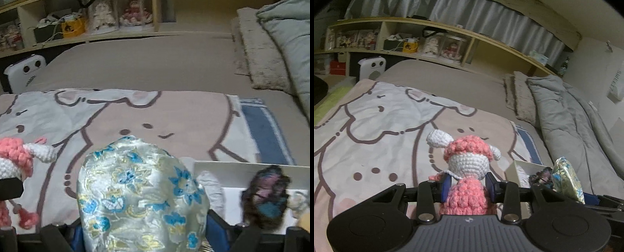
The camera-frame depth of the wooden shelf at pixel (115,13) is 1.09 metres.
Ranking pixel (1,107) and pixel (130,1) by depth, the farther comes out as pixel (130,1).
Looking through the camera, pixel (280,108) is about 0.59 metres away.
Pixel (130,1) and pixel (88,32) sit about 0.26 metres from each other.
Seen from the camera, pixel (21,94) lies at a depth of 0.64 metres.
